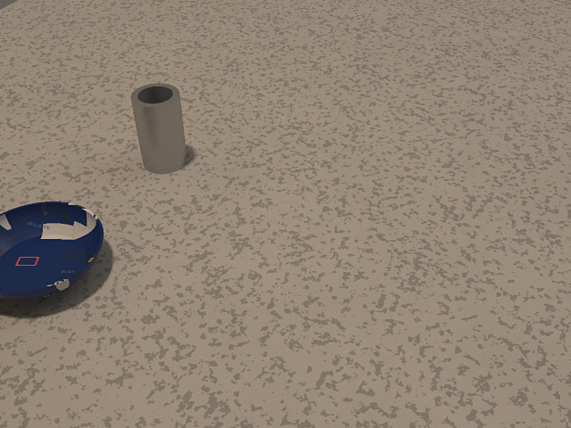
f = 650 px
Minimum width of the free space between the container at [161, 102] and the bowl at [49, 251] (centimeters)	7.5
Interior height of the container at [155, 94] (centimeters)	5.0
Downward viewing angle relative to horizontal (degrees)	39
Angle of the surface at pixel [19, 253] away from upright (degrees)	90
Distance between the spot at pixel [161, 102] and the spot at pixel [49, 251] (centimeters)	12.7
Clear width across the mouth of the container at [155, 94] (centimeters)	2.5
